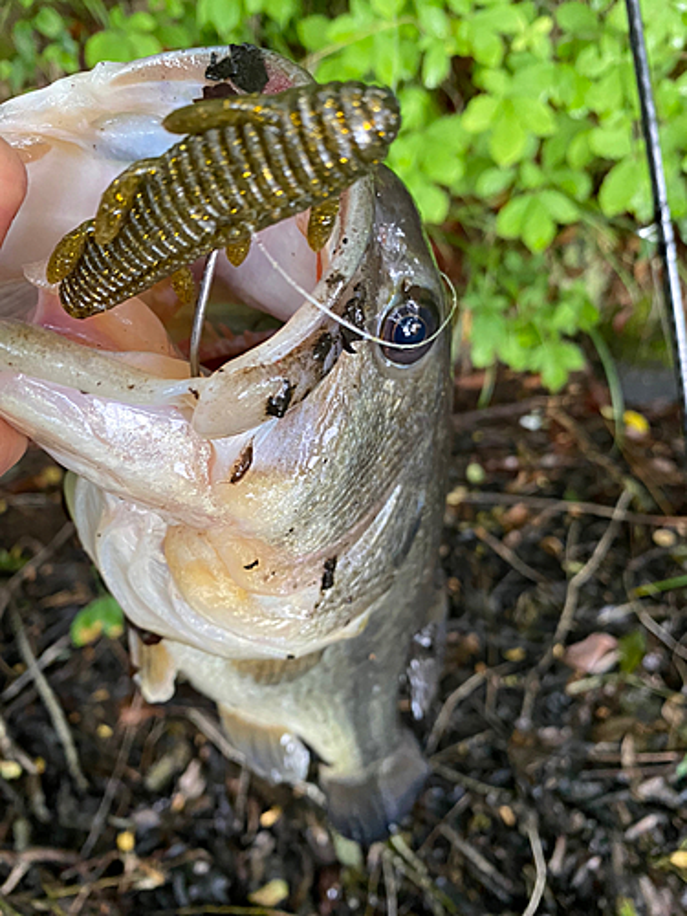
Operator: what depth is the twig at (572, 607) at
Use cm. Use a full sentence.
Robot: From the viewpoint of this photo, the twig at (572, 607) is 58.6 cm away.
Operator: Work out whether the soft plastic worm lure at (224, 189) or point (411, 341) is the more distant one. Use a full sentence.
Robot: Ranking the soft plastic worm lure at (224, 189) and point (411, 341) by depth, the farther comes out as point (411, 341).
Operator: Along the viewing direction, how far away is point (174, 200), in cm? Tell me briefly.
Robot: Point (174, 200) is at a depth of 18.9 cm.
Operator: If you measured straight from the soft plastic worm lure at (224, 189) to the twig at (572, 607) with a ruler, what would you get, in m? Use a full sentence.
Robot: Taking depth into account, the soft plastic worm lure at (224, 189) and the twig at (572, 607) are 0.460 m apart.
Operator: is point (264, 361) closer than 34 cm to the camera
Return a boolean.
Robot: true
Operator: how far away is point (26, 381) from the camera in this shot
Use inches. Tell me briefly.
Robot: Along the camera's viewing axis, point (26, 381) is 8.7 in out.
